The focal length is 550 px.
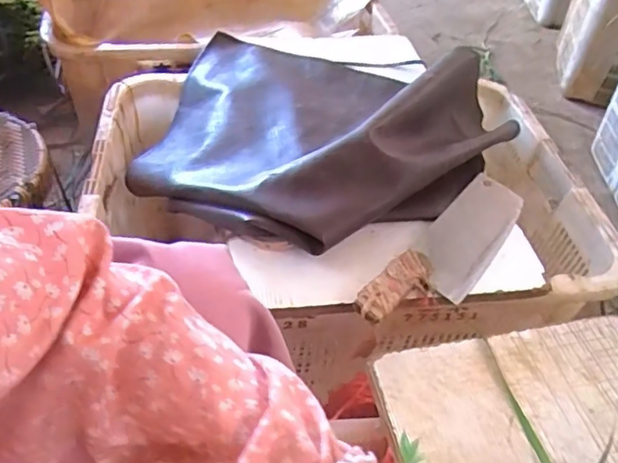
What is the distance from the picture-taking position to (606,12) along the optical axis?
1.719 m

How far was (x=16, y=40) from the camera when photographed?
56.35 inches

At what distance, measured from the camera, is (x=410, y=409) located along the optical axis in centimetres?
51.0

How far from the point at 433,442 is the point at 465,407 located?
0.164 ft

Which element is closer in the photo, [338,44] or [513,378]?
[513,378]

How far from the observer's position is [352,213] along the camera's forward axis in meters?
0.616

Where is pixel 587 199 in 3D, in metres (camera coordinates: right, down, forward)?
(0.406, -0.046, 0.802)

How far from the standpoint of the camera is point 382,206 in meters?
0.639

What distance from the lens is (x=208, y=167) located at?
70.4cm

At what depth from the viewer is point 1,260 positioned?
27.1cm

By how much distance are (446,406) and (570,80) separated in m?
1.764

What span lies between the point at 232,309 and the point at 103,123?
51.7cm

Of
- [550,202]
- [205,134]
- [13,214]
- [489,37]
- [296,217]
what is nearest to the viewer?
[13,214]

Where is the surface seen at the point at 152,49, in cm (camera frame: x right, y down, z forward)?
(-28.0, -32.6, 99.2)

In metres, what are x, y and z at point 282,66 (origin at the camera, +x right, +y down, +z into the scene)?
(-0.046, -0.282, 0.947)

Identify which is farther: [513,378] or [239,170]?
[239,170]

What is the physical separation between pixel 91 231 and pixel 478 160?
1.918ft

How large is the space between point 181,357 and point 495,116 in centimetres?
85.8

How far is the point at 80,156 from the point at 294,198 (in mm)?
938

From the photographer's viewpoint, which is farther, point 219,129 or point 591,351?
point 219,129

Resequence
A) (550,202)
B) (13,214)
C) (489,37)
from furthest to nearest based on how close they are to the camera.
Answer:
(489,37)
(550,202)
(13,214)

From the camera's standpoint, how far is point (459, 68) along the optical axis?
893 mm

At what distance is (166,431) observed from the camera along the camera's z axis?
325 mm
